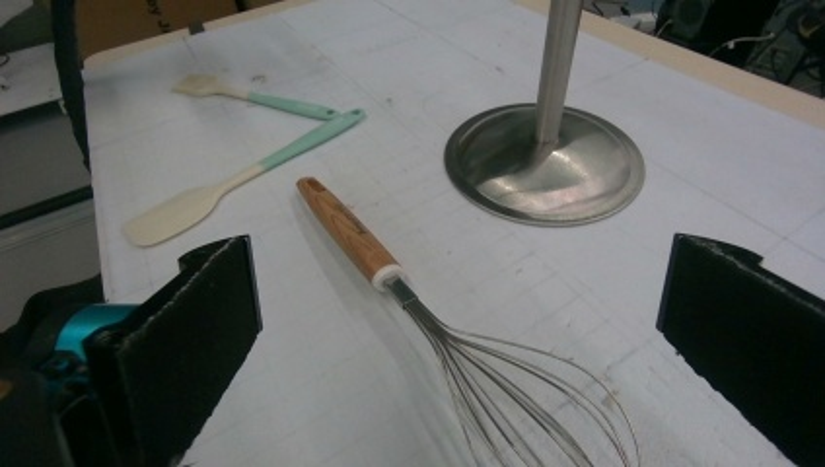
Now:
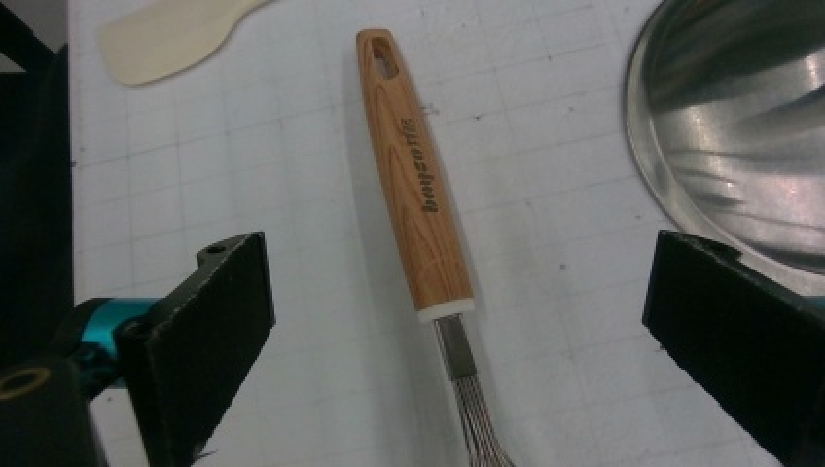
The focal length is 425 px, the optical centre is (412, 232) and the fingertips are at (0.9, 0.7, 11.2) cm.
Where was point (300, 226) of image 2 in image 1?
[283, 283]
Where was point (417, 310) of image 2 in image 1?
[370, 279]
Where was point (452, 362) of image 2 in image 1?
[398, 294]
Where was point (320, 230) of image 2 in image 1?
[297, 281]
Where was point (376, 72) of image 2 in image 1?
[313, 191]
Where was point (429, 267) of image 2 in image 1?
[371, 255]
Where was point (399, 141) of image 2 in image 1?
[335, 211]
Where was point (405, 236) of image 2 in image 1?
[352, 247]
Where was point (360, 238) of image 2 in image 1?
[325, 276]
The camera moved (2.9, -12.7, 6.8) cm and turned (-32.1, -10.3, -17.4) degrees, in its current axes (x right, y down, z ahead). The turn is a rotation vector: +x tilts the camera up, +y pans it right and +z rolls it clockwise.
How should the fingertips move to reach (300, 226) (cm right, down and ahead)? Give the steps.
Match in image 1: (283, 283)
Lens distortion: small
Without the rotation = (283, 283) rotated by (32.1, 10.3, 17.4) degrees = (382, 3)
Disparity in y = 3 − 226 = -223 px
Pixels from centre = 3 − 232 = -229 px
Depth = (focal length × move down − pixels from centre × move ahead) / disparity = (425 × (-12.7) − (-229) × 6.8) / (-223) = (-5397.5 − (-1557.2)) / (-223) = -3840.3 / (-223) = 17.2 cm
Right of the camera = (x − centre x) × depth / focal length = (300 − 412) × 17.2 / 425 = -4.5 cm
Down from the camera = (y − centre y) × depth / focal length = (226 − 232) × 17.2 / 425 = -0.2 cm
Offset = (right, down, depth) − fingertips = (-4.5, -0.2, 17.2) − (0.9, 0.7, 11.2) = (-5.4, -0.9, 6.0) cm
Would the fingertips close on that exact spot? no
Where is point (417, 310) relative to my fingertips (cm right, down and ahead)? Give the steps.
Match in image 1: (370, 279)
Lens distortion: small
Without the rotation = (370, 279) rotated by (32.1, 10.3, 17.4) degrees = (473, 26)
Disparity in y = 26 − 310 = -284 px
Pixels from centre = 26 − 232 = -206 px
Depth = (focal length × move down − pixels from centre × move ahead) / disparity = (425 × (-12.7) − (-206) × 6.8) / (-284) = (-5397.5 − (-1400.8)) / (-284) = -3996.7 / (-284) = 14.1 cm
Right of the camera = (x − centre x) × depth / focal length = (417 − 412) × 14.1 / 425 = 0.2 cm
Down from the camera = (y − centre y) × depth / focal length = (310 − 232) × 14.1 / 425 = 2.6 cm
Offset = (right, down, depth) − fingertips = (0.2, 2.6, 14.1) − (0.9, 0.7, 11.2) = (-0.7, 1.9, 2.9) cm
Would the fingertips close on that exact spot? no
